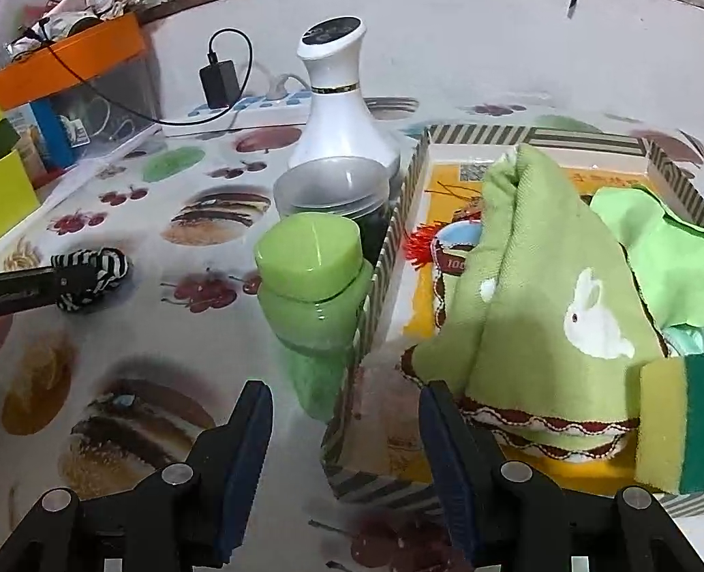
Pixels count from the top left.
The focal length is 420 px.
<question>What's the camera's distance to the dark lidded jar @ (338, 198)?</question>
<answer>0.230 m</answer>
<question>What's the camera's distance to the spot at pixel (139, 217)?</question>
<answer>0.372 m</answer>
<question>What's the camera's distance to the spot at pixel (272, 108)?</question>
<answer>0.513 m</answer>
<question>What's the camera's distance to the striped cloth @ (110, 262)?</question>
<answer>0.295 m</answer>
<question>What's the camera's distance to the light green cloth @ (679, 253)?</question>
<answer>0.190 m</answer>
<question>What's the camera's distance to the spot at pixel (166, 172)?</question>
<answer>0.447 m</answer>
